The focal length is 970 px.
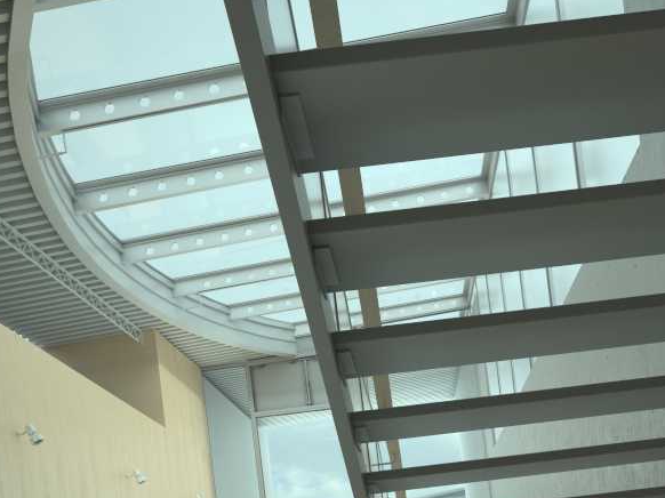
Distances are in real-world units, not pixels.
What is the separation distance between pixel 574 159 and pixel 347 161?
4.66 meters

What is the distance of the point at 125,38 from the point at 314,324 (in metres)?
6.21

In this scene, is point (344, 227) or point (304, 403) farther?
point (304, 403)

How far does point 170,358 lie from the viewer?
15.2 metres

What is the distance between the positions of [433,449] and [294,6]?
31.5ft

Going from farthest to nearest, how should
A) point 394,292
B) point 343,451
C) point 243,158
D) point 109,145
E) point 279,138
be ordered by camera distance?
point 394,292, point 243,158, point 109,145, point 343,451, point 279,138

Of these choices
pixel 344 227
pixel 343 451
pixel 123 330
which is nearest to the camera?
pixel 344 227

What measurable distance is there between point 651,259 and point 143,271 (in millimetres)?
9241

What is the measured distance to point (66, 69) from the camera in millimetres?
8896

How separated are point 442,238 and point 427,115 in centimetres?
39

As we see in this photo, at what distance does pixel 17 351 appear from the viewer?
920cm

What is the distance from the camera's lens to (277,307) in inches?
621

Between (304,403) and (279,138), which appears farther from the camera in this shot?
(304,403)

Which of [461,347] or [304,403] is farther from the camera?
[304,403]

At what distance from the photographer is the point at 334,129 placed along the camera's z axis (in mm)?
2490

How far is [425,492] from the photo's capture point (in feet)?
53.4

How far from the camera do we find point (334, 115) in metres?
2.43

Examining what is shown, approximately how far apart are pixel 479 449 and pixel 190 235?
260 inches

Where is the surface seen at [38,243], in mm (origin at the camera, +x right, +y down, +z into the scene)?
(-3027, 8, 10941)

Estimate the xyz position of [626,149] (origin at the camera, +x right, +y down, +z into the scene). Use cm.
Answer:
(158, -53, 557)

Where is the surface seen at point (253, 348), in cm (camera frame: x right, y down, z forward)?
(-130, 158, 1631)

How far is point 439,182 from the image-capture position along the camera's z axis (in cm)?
1243

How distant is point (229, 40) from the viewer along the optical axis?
8.89 metres
